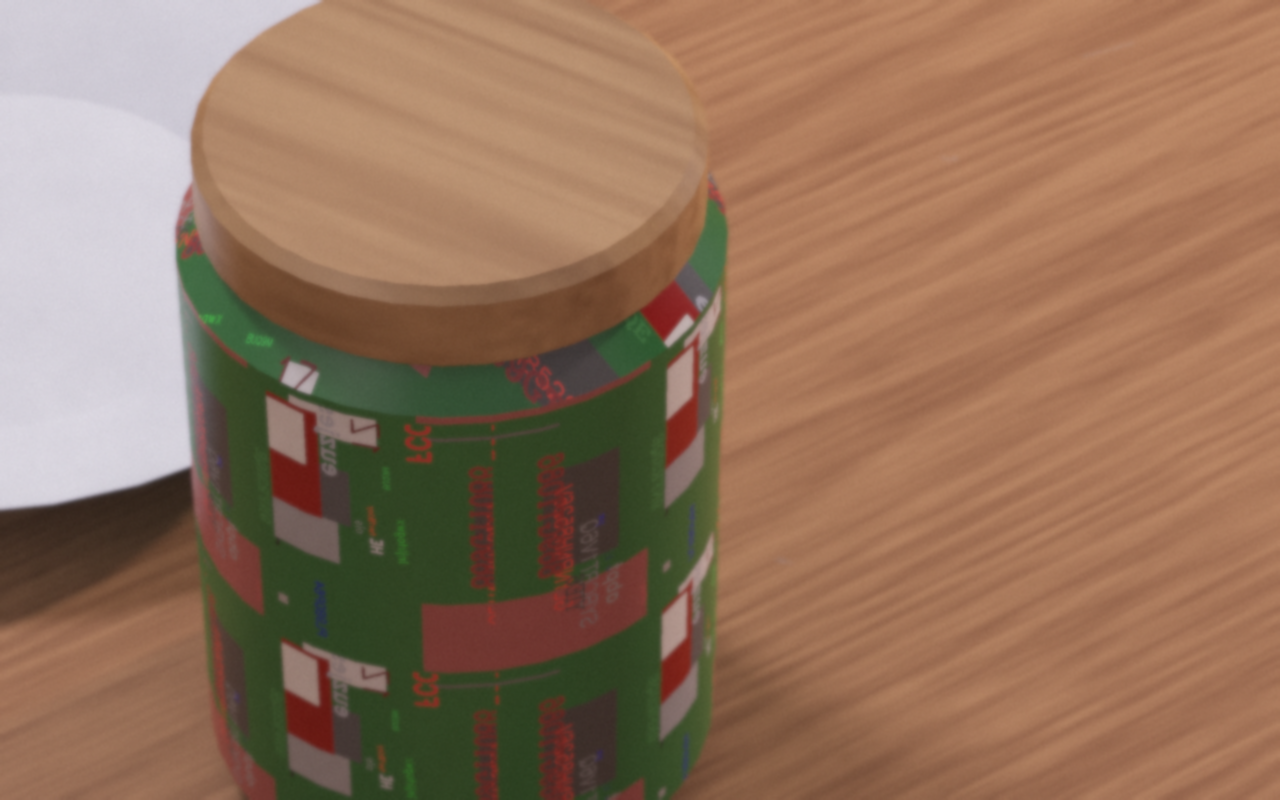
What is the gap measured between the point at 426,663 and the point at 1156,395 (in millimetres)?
181

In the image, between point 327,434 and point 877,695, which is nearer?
point 327,434

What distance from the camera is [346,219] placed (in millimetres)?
619

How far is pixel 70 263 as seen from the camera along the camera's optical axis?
0.796 metres

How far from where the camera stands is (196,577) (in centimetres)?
74.2

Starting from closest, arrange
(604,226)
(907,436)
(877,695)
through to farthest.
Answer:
1. (604,226)
2. (877,695)
3. (907,436)

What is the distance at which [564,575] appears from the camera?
0.645m

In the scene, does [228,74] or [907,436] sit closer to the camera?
[228,74]

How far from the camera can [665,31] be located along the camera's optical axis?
85.5 cm

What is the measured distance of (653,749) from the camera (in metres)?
0.685

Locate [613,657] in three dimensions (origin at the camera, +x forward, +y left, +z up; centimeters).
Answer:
(66.2, 0.4, -3.9)

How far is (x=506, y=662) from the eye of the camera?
2.141 feet

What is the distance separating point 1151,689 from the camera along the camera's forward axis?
725 millimetres

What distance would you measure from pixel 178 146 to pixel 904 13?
0.147 metres

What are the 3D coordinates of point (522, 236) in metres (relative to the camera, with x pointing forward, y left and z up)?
(0.616, 0.017, 0.023)

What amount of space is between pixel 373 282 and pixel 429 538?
4.5cm

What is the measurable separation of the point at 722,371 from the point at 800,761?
8.3cm
